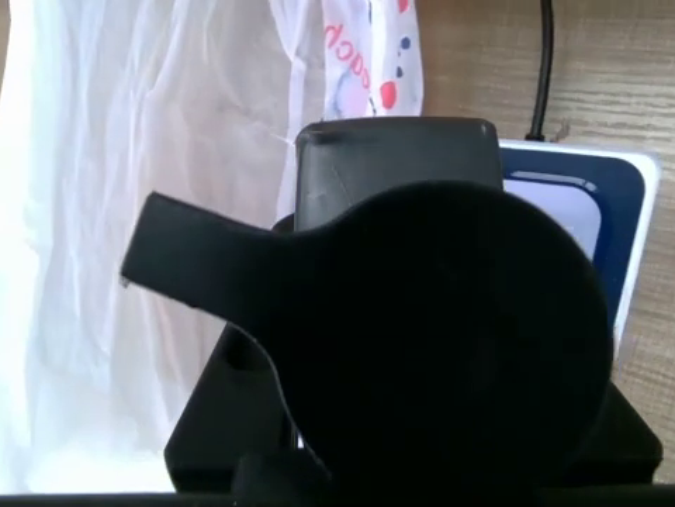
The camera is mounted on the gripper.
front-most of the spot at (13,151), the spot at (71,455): The spot at (13,151).
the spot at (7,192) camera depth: 20.3 cm.
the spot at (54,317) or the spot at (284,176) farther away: The spot at (284,176).
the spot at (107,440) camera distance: 27.2 cm.
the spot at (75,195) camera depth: 23.8 cm.
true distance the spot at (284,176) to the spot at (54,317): 15.0 cm.
